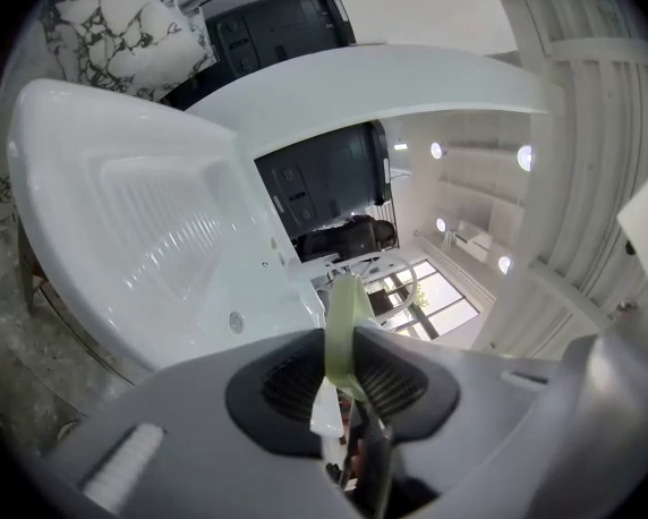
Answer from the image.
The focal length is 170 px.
Query: is the surface at [417, 260] behind the surface at [393, 168] depth-wise
Reply YES or NO.
Result: YES.
Query: Camera distance of the surface at [337, 115]?
Result: 0.37 m.
Query: Estimate the real-world distance between the surface at [484, 309] and the surface at [337, 115].
Result: 6.08 m.
Query: How much distance separates the camera from the surface at [484, 309]?
Result: 3.78 m.
Query: What's the 3D distance the surface at [403, 134] to the surface at [486, 287]?
Result: 5.07 m.
Query: What's the camera's distance to the surface at [486, 287]?
Result: 3.67 m.
Query: quick check: the surface at [335, 381] or the surface at [403, 134] closer to cam?
Result: The surface at [335, 381].
Query: How far is the surface at [393, 168] to the surface at [335, 381]?
Result: 5.80 m.
